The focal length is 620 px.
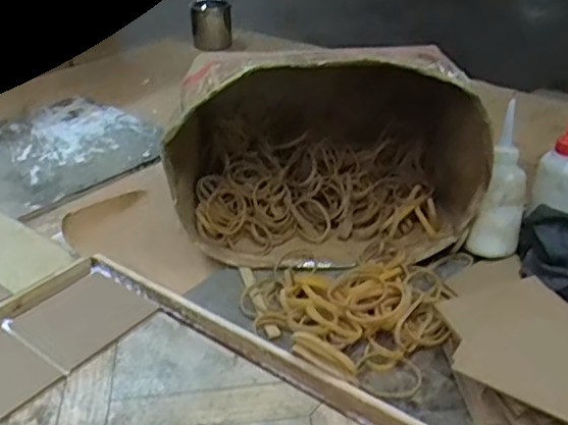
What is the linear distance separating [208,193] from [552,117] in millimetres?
553

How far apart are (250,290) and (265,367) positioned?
0.100 m

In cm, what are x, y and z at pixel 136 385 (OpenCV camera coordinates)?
(-12.4, 14.6, 51.8)

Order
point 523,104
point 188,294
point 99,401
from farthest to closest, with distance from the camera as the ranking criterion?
point 523,104, point 188,294, point 99,401

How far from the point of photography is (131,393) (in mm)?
511

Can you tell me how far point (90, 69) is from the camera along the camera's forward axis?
4.029 ft

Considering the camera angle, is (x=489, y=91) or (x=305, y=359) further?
(x=489, y=91)

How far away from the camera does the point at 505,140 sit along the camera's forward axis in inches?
24.02

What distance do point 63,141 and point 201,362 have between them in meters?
0.514

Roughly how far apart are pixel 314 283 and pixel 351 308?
0.147 ft

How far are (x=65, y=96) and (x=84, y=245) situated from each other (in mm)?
474

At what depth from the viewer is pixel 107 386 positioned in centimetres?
51.7

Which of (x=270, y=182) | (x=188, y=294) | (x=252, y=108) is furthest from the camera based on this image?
(x=252, y=108)

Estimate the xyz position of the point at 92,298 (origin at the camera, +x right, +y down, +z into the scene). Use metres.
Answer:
(-0.192, 0.086, 0.618)

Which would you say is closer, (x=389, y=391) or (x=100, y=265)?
(x=389, y=391)

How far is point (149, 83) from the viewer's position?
1124 mm

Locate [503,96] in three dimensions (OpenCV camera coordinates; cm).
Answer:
(37.7, -20.0, 105.6)

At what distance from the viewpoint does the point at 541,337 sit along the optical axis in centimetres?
49.9

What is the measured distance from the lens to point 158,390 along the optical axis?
0.512m

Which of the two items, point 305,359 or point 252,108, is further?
point 252,108

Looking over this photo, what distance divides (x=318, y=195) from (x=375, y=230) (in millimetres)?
76

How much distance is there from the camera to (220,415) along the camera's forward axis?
49.0 cm

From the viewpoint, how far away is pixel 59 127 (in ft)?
3.140
